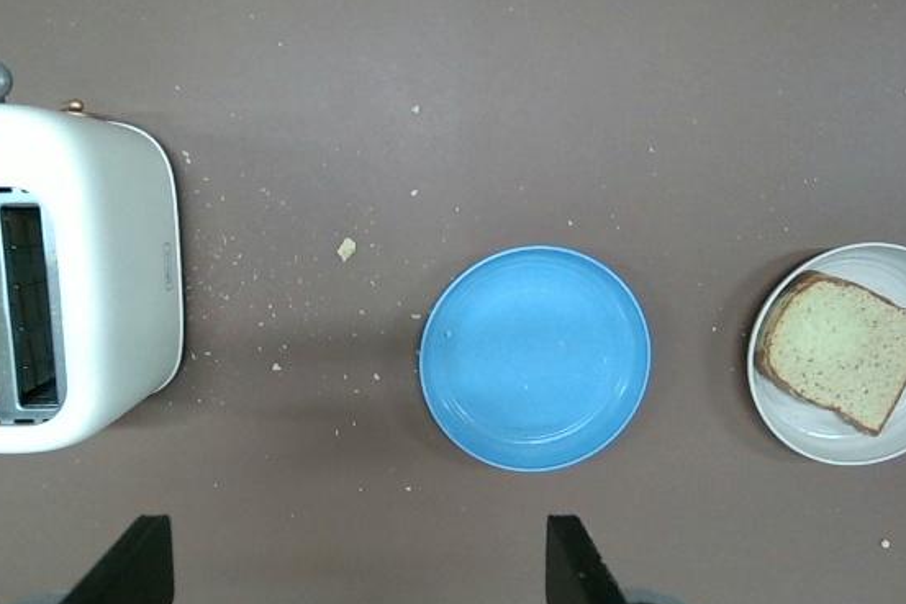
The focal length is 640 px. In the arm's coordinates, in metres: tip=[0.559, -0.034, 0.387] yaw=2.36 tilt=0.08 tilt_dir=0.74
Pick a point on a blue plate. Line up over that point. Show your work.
Blue plate: at (534, 356)
Going straight down, the gripper lands at: (391, 285)
Error right in the picture ≈ 0.124 m
Error up in the picture ≈ -0.066 m
Picture right, in the arm's axes = (cos(yaw), sin(yaw)) = (cos(2.36), sin(2.36)) = (-0.710, 0.704)
Picture up, in the arm's axes = (-sin(yaw), cos(yaw)) = (-0.704, -0.710)
Move = error right × picture right + error up × picture up = 0.124 × (-0.710, 0.704) + (-0.066) × (-0.704, -0.710) = (-0.042, 0.134) m
New position = tip + move = (0.559, -0.034) + (-0.042, 0.134) = (0.517, 0.100) m
Distance to move = √((-0.042)² + 0.134²) = 0.140 m
Lined up before the move (within 0.02 m)? 0.140 ≥ 0.02, so no
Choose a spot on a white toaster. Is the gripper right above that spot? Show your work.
White toaster: at (104, 282)
Going straight down, the gripper lands at: (391, 285)
Error right in the picture ≈ -0.179 m
Error up in the picture ≈ 0.031 m
Picture right, in the arm's axes = (cos(yaw), sin(yaw)) = (cos(2.36), sin(2.36)) = (-0.710, 0.704)
Picture up, in the arm's axes = (-sin(yaw), cos(yaw)) = (-0.704, -0.710)
Move = error right × picture right + error up × picture up = -0.179 × (-0.710, 0.704) + 0.031 × (-0.704, -0.710) = (0.105, -0.148) m
New position = tip + move = (0.559, -0.034) + (0.105, -0.148) = (0.664, -0.182) m
Distance to move = √(0.105² + (-0.148)²) = 0.181 m
Lined up (within 0.02 m)? 0.181 ≥ 0.02, so no
